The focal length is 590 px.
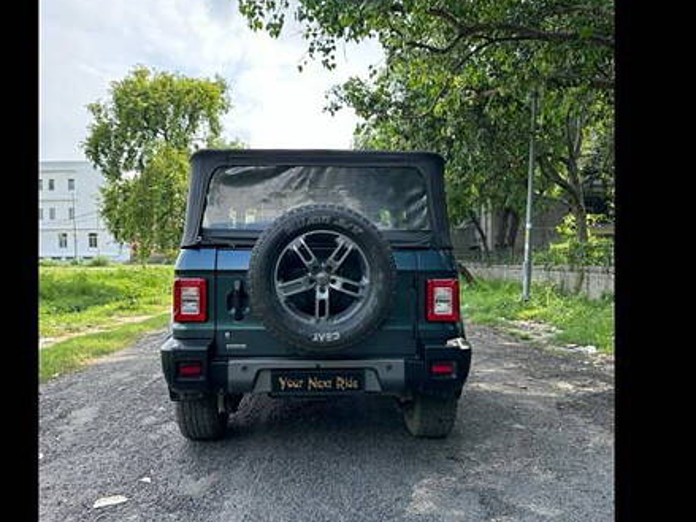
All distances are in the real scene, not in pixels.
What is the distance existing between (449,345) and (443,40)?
6.31 meters

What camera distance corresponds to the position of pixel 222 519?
112 inches

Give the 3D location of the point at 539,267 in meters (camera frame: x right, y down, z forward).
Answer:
(5.32, 0.18, 16.54)

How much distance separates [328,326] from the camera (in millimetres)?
3489

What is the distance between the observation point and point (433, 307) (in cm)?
371

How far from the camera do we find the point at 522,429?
4.53 metres

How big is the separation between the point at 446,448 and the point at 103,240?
44.1m

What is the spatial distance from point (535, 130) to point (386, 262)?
1063 cm

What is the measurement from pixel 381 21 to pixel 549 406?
4.23 metres

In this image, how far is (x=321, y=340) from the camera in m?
3.45

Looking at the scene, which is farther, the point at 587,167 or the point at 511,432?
the point at 587,167

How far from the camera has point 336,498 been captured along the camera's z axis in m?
3.09

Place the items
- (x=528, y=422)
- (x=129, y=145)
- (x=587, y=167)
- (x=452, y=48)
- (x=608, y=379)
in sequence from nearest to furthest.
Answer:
(x=528, y=422), (x=608, y=379), (x=452, y=48), (x=587, y=167), (x=129, y=145)

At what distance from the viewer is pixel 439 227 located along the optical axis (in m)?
4.03

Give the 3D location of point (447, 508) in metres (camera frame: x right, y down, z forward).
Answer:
(0.51, 1.27, 3.01)

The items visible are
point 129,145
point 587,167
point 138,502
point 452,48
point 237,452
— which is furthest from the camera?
point 129,145

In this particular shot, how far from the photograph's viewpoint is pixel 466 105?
10192 millimetres

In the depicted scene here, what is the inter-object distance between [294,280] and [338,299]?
1.08 ft

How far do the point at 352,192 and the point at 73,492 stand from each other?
2541 mm

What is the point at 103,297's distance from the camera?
16158 millimetres

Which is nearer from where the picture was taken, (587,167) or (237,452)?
(237,452)

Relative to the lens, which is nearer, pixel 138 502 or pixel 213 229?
pixel 138 502

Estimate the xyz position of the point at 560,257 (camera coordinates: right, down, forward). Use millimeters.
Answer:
(5496, -75, 15458)
